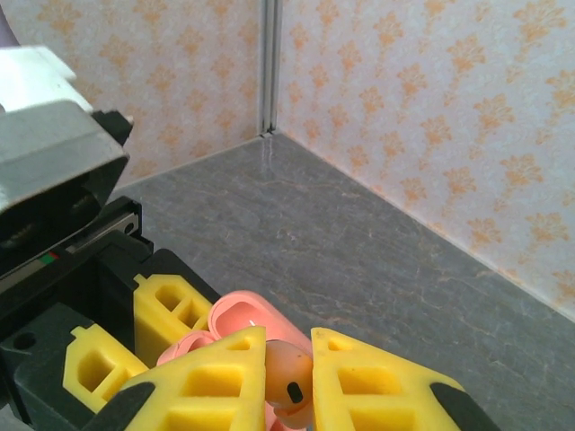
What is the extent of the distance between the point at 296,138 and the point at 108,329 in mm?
763

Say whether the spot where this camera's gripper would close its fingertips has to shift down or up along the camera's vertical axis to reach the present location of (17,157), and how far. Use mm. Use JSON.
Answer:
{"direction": "up", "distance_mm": 48}

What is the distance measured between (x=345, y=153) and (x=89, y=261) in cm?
68.5

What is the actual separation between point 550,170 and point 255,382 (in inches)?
22.36

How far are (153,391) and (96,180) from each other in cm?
6.4

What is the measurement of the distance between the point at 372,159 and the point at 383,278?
10.86 inches

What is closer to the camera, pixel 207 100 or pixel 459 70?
pixel 459 70

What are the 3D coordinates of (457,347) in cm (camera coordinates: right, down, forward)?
(22.3, 18.0, 46.7)

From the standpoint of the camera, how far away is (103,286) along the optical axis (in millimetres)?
142

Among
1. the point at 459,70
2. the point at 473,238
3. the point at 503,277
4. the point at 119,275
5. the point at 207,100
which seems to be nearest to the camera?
the point at 119,275

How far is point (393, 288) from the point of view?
0.534 m

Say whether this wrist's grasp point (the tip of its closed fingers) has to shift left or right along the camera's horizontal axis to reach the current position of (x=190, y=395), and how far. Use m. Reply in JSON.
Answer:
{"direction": "left", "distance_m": 0.020}

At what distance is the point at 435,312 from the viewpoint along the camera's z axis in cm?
50.5

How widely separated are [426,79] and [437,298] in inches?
13.83

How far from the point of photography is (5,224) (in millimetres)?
80

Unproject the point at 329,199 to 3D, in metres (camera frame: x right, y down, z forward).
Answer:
(0.075, -0.025, 0.689)

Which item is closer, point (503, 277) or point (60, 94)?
point (60, 94)

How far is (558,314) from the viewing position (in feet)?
1.699

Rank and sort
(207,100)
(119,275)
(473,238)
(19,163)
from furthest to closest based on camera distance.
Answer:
(207,100) → (473,238) → (119,275) → (19,163)

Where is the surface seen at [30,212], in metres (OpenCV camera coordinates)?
(-0.063, 0.000, 0.084)

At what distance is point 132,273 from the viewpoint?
0.454 feet

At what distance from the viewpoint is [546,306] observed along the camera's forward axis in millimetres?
527

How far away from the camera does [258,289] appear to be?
20.29 inches

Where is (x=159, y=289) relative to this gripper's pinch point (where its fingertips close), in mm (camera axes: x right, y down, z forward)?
(-53, -4, 47)

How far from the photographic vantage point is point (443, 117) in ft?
1.888

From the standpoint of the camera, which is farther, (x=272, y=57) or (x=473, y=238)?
(x=272, y=57)

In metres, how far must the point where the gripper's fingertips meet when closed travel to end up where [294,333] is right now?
0.034
